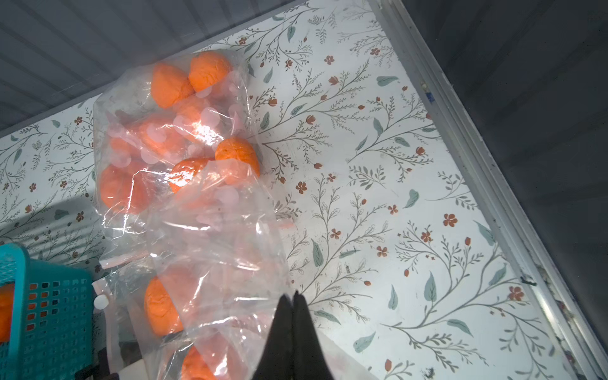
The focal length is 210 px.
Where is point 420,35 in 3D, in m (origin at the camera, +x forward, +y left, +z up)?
(0.387, -0.229, 0.256)

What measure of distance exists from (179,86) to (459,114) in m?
0.451

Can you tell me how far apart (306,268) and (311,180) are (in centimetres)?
11.7

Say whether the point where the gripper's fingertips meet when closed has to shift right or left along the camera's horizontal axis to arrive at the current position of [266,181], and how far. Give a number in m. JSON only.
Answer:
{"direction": "left", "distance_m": 0.044}

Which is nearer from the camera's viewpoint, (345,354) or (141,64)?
(345,354)

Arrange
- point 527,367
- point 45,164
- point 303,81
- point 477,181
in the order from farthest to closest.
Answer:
point 45,164 → point 303,81 → point 477,181 → point 527,367

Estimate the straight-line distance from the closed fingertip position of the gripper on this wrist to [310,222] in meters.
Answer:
0.212

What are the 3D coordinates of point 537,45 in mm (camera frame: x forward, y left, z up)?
(221, -253, 136)

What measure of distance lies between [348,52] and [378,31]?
2.44 inches

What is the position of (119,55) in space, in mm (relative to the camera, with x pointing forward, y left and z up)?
(446, 368, 255)

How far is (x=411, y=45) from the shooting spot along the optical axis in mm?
377

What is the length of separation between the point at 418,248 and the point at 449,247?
1.45 inches

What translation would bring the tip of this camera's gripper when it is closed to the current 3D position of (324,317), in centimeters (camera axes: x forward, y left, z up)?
(17.9, -3.8, -10.7)

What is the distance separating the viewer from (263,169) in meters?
0.340

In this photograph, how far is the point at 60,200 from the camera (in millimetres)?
394

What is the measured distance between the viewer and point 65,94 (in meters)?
0.465

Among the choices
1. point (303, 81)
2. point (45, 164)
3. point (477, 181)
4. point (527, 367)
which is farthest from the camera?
point (45, 164)

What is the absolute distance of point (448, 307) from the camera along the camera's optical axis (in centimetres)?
25.4

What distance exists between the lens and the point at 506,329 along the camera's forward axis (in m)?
0.239

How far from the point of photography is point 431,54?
0.373 metres

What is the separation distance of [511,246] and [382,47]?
12.83 inches

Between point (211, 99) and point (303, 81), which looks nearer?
point (211, 99)

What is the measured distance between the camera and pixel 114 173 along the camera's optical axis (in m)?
0.305

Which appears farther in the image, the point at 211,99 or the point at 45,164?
the point at 45,164

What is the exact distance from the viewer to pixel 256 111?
1.209 feet

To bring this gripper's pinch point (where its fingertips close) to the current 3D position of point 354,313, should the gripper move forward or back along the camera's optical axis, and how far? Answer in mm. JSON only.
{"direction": "forward", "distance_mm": 174}

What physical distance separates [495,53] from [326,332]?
38.8 centimetres
